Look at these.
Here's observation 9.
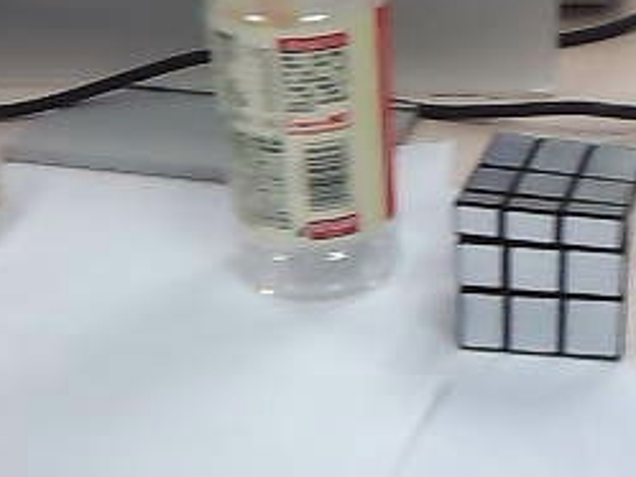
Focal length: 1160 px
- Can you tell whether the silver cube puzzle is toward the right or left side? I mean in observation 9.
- Right.
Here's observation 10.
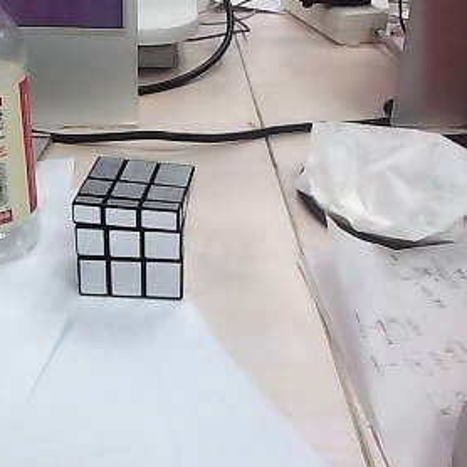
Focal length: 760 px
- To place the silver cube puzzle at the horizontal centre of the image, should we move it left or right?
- Right.
